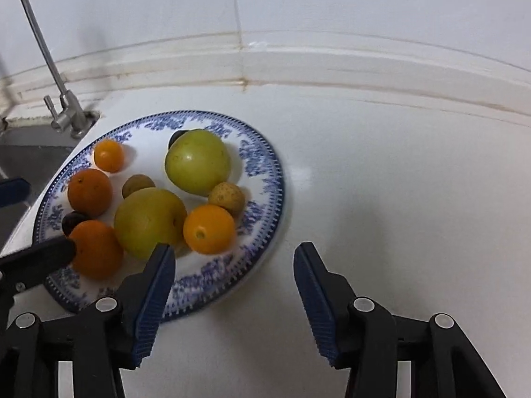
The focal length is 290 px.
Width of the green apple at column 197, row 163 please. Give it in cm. 4.6 centimeters or so.
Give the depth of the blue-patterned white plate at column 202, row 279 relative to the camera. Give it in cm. The depth is 16.6 centimeters.
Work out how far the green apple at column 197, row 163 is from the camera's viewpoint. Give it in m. I'd say 0.197 meters.
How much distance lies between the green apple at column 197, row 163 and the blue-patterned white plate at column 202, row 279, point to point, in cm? Best guess: 7.8 centimeters.
